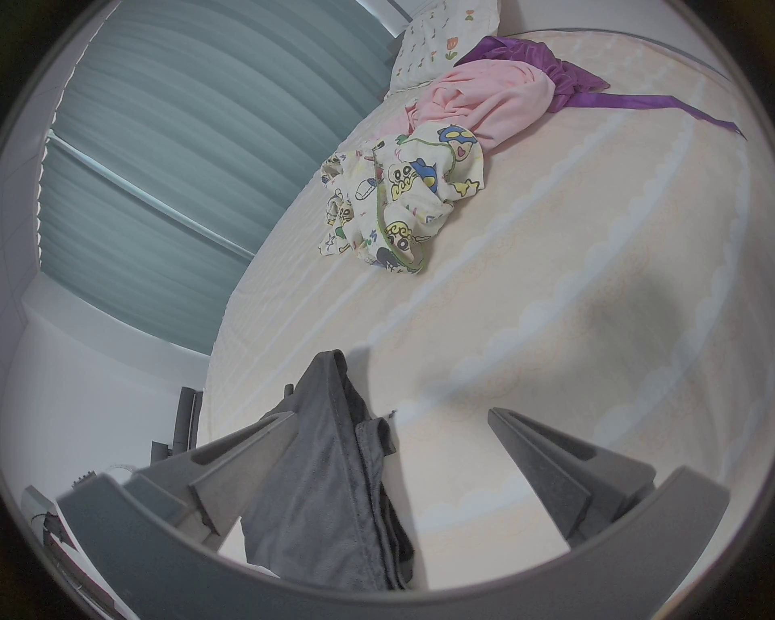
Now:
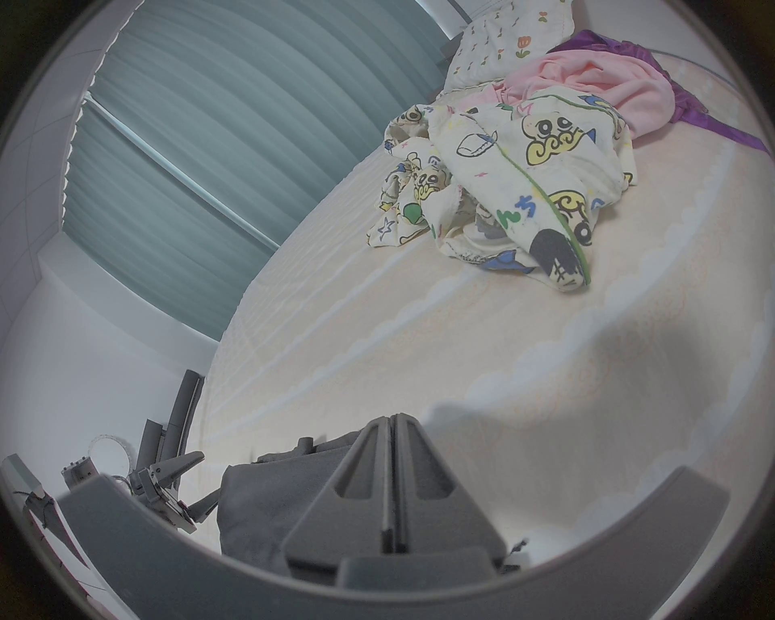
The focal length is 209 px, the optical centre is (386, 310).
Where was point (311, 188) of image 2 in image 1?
[277, 197]
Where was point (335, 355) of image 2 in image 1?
[304, 334]
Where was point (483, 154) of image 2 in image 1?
[367, 197]
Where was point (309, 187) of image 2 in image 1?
[276, 196]
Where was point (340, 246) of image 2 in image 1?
[304, 255]
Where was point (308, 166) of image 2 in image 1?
[273, 176]
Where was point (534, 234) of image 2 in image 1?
[376, 250]
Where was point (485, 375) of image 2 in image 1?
[374, 326]
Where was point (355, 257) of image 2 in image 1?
[314, 264]
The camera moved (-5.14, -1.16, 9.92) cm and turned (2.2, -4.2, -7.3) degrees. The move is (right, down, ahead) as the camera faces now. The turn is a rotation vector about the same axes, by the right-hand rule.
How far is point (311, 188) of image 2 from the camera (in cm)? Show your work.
In image 1: (277, 197)
Lens distortion: too large to triangulate
Estimated depth ~ 121.1 cm
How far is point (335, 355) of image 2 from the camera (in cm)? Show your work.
In image 1: (304, 334)
Lens distortion: small
Corrected for the turn = (304, 334) rotated by (-2.2, 4.2, 7.3) degrees = (318, 332)
Shift in y = 332 - 355 = -23 px
Pixels from centre = 332 - 310 = 22 px
Depth = (focal length * move down - pixels from centre * move ahead) / shift = (209 * (-1.16) - 22 * 9.92) / (-23) = (-242.44 - 218.24) / (-23) = -460.68 / (-23) = 20.0 cm
